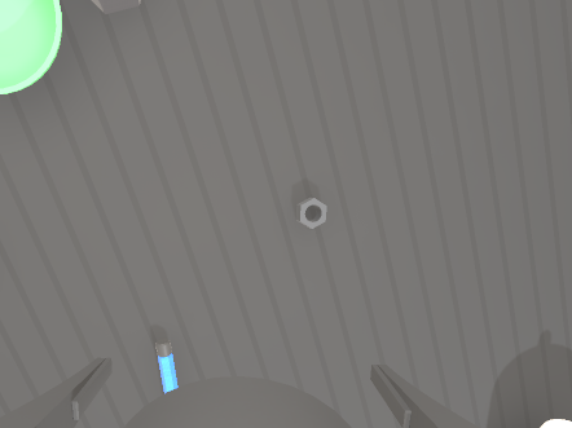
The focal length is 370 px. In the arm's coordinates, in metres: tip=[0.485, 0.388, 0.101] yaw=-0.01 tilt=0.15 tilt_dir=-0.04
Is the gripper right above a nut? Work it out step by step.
Nut: at (319, 216)
Where the gripper would land: (214, 279)
Error right in the image ≈ 0.077 m
Error up in the image ≈ 0.047 m
Image right, in the arm's axes = (cos(yaw), sin(yaw)) = (cos(-0.01), sin(-0.01)) = (1.000, -0.010)
Image up, in the arm's axes = (-sin(yaw), cos(yaw)) = (0.010, 1.000)
Move = error right * image right + error up * image up = 0.077 * (1.000, -0.010) + 0.047 * (0.010, 1.000) = (0.077, 0.046) m
New position = tip + move = (0.485, 0.388) + (0.077, 0.046) = (0.562, 0.434) m
Length of the move = sqrt(0.077^2 + 0.046^2) = 0.090 m
Lined up (within 0.02 m)? 0.090 >= 0.02, so no
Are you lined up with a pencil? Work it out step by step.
Pencil: at (166, 365)
Where the gripper would land: (214, 279)
Error right in the image ≈ -0.036 m
Error up in the image ≈ -0.062 m
Image right, in the arm's axes = (cos(yaw), sin(yaw)) = (cos(-0.01), sin(-0.01)) = (1.000, -0.010)
Image up, in the arm's axes = (-sin(yaw), cos(yaw)) = (0.010, 1.000)
Move = error right * image right + error up * image up = -0.036 * (1.000, -0.010) + (-0.062) * (0.010, 1.000) = (-0.037, -0.062) m
New position = tip + move = (0.485, 0.388) + (-0.037, -0.062) = (0.448, 0.326) m
Length of the move = sqrt((-0.037)^2 + (-0.062)^2) = 0.072 m
Lined up (within 0.02 m)? 0.072 >= 0.02, so no
